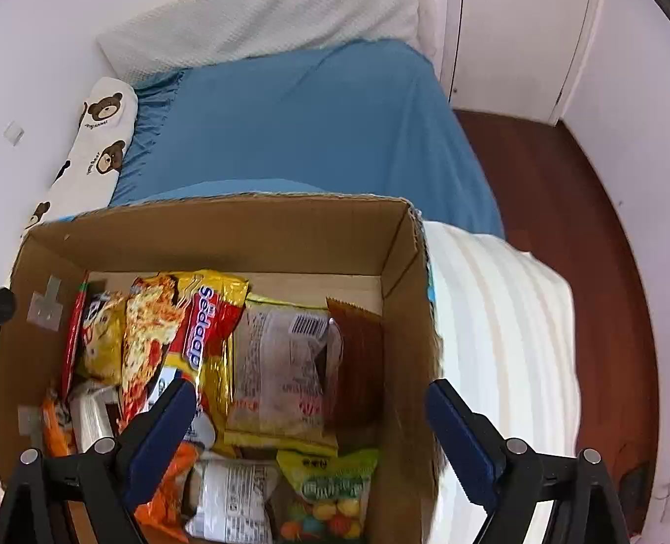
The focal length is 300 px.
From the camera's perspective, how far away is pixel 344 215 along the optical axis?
176 mm

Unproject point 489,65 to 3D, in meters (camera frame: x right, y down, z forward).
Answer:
(0.869, -1.147, 1.214)

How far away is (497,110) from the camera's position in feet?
4.895

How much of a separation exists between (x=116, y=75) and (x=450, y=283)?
5.863 ft

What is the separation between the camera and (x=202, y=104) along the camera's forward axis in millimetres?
956

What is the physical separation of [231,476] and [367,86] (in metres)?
1.081

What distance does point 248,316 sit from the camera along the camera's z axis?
217 millimetres

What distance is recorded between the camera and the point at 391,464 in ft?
0.535

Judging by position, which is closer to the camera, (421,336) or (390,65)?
(421,336)

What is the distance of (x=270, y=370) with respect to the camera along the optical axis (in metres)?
0.190

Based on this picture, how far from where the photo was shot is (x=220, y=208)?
0.552ft

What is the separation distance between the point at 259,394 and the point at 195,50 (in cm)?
152.2

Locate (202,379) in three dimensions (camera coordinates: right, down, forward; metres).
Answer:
(-0.094, 0.076, 0.191)

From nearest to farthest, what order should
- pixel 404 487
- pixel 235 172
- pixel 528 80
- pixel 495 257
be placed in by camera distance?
1. pixel 404 487
2. pixel 495 257
3. pixel 235 172
4. pixel 528 80

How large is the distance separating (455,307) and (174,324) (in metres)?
0.237

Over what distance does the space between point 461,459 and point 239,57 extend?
1535 millimetres

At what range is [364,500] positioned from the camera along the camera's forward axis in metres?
0.167

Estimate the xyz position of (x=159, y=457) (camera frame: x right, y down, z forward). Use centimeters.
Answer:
(-5.0, 5.3, 6.5)

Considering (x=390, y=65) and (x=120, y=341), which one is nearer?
(x=120, y=341)

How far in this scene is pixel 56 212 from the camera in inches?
27.90

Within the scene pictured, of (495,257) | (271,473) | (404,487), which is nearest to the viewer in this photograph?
(404,487)

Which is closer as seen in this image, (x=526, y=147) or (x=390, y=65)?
(x=390, y=65)

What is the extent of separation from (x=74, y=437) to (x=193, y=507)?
130 mm
